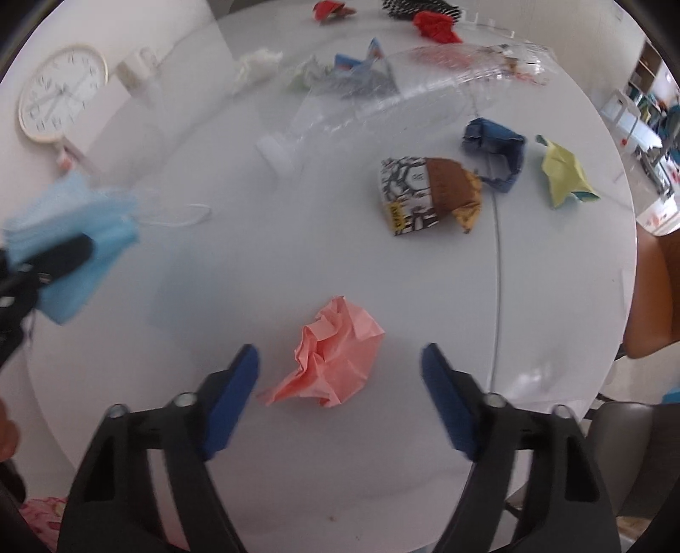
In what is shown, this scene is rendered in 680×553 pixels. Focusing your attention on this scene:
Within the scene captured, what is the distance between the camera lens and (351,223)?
0.163m

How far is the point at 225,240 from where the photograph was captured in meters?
0.173

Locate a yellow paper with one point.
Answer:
[565, 170]

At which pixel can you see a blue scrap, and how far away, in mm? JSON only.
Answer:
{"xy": [497, 149], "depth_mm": 149}

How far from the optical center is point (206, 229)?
179mm

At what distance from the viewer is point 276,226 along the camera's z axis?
0.559 ft

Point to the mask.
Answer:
(108, 232)

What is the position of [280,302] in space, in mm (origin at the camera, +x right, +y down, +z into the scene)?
(-34, 13, 154)

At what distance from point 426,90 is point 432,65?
69 millimetres

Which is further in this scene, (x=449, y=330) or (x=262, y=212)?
(x=262, y=212)

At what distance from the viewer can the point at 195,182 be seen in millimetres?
198

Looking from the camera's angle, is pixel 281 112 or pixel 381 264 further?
pixel 281 112

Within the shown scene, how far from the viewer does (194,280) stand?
0.168m

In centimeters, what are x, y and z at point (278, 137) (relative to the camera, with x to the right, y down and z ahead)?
(-3.6, -8.7, 13.9)

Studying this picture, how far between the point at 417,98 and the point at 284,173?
0.513 ft

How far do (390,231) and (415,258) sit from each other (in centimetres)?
2.3

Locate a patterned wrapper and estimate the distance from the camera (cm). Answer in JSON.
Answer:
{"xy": [424, 191], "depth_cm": 13.8}

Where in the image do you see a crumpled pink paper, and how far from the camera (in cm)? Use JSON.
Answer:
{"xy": [335, 352], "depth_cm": 12.7}

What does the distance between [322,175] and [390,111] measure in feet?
0.307

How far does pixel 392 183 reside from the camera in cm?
14.8

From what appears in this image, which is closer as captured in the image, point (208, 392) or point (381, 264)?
point (208, 392)

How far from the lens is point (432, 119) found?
0.184 metres
